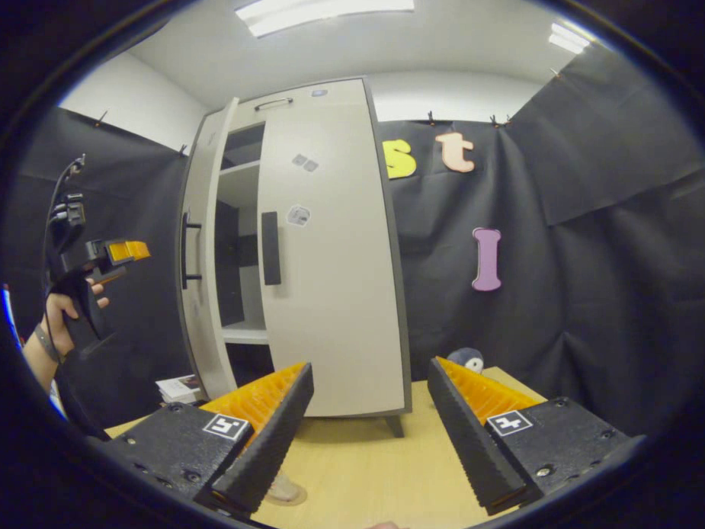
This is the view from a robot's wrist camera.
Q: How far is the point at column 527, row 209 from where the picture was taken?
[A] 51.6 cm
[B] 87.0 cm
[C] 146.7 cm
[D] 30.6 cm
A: [B]
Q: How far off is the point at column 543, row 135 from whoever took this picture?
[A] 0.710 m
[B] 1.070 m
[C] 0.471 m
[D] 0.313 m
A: [A]
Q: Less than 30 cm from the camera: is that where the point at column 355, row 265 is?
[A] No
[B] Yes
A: [A]
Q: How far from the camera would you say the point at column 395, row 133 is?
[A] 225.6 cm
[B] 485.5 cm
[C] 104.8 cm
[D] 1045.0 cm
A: [C]
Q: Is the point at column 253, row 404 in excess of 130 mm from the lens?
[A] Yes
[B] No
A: [B]
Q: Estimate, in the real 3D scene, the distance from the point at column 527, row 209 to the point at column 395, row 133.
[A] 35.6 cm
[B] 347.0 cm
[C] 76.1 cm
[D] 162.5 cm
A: [C]
